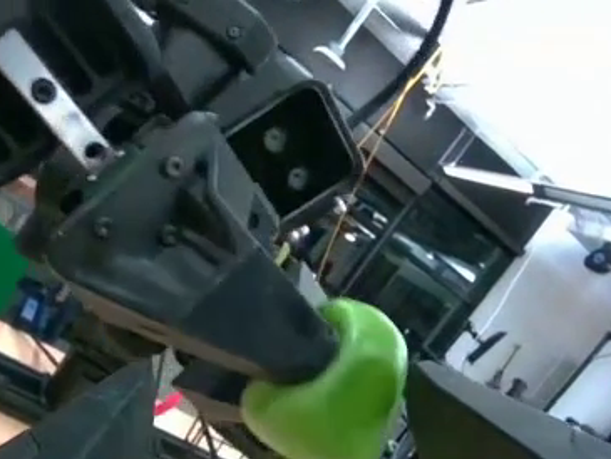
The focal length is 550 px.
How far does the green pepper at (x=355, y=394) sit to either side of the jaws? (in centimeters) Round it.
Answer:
right by 1 cm
